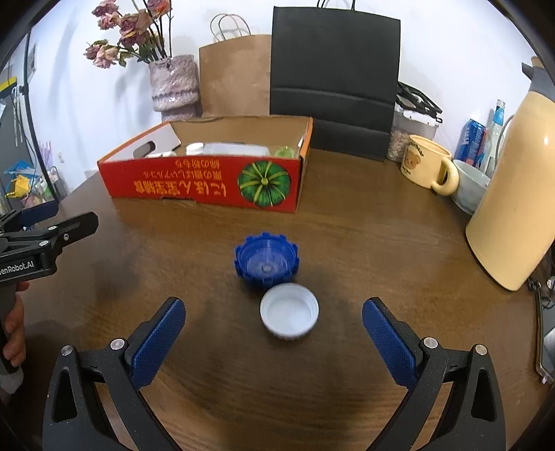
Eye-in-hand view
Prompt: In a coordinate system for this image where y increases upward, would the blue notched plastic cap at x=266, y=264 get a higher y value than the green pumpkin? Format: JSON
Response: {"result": "no"}

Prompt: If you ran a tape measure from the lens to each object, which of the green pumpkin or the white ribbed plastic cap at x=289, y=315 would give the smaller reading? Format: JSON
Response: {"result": "the white ribbed plastic cap"}

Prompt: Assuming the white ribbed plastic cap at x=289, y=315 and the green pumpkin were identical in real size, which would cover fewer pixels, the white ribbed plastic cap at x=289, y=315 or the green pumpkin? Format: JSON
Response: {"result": "the green pumpkin"}

